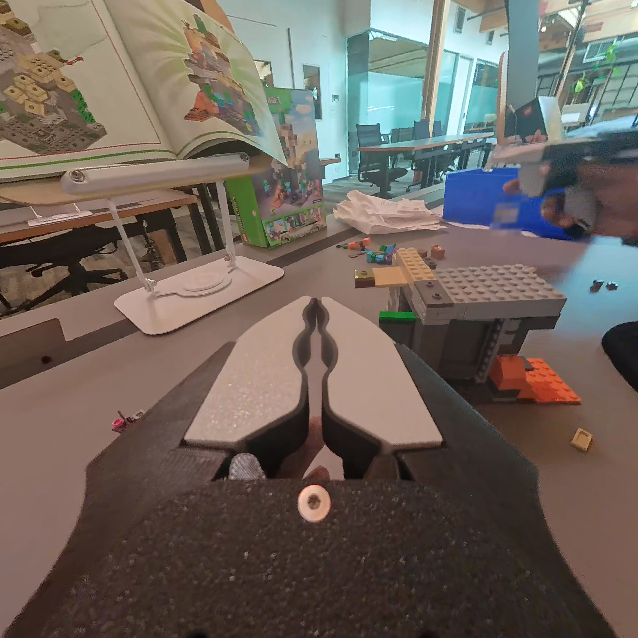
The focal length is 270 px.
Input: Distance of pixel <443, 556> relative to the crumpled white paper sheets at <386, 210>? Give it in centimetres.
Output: Roughly 68.2 cm in a straight line.
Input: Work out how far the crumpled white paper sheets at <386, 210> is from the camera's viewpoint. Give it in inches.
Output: The camera is 25.2 in from the crumpled white paper sheets at <386, 210>.
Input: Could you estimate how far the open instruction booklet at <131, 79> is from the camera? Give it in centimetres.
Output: That's 29.3 cm.
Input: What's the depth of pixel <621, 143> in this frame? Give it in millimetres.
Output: It's 266 mm away.
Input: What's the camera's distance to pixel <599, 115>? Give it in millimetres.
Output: Around 4593 mm.
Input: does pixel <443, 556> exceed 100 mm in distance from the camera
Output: no
